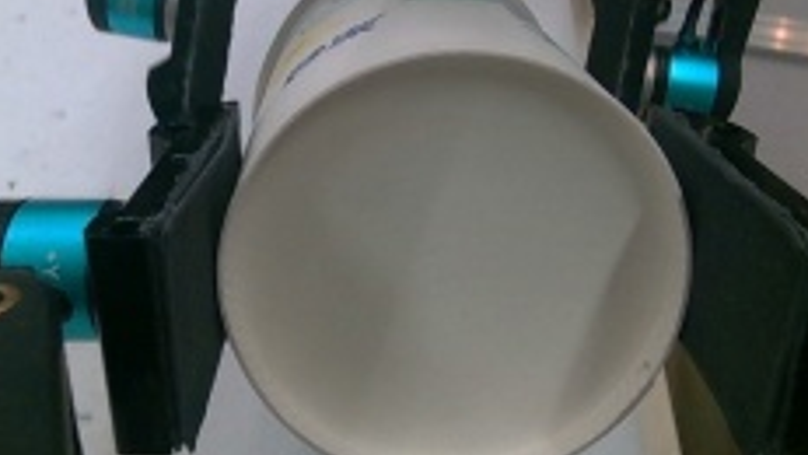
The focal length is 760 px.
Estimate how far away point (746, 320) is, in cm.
8.3
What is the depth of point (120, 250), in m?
0.076
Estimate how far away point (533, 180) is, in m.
0.085
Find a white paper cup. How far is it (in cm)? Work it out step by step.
Pixel: (452, 246)
Opposite edges: (267, 398), (590, 84)
Span in the image = √((590 - 267)² + (398 - 84)²) = 450 px
True span ≈ 5.1 cm
Distance from the camera = focal length · true span / span in the image = 760 · 5.1 / 450 = 8.6 cm
